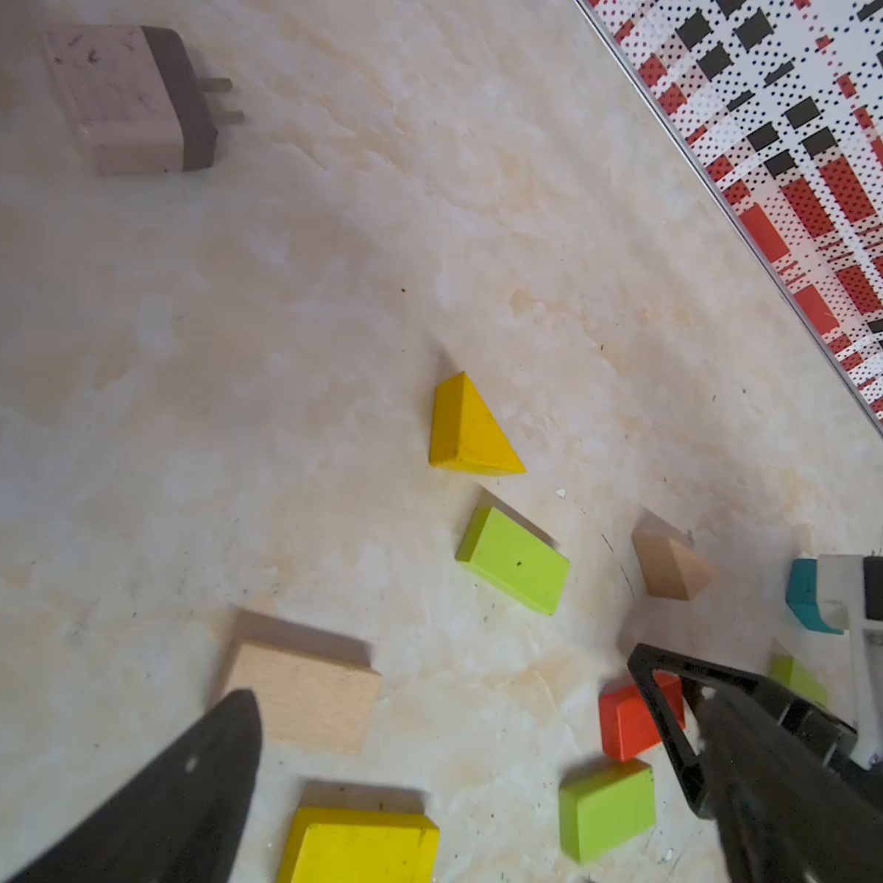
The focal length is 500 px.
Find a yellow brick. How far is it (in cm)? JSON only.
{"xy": [342, 844], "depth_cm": 19.2}
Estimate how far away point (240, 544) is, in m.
0.20
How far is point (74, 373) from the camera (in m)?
0.18
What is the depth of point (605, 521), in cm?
31.6
